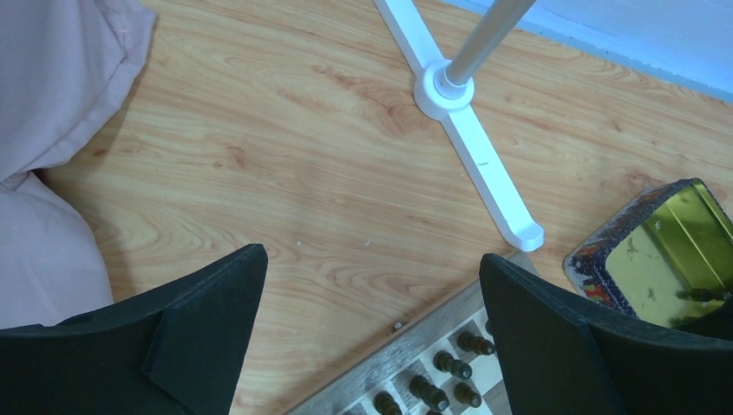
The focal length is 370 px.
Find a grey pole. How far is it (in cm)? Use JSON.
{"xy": [477, 52], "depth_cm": 31.4}
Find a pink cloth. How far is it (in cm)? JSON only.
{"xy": [74, 43], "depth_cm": 28.7}
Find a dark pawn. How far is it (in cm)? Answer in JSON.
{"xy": [449, 365], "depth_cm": 30.4}
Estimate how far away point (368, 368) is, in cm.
31.1
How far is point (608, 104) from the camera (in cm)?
45.9
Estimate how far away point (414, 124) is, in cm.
39.1
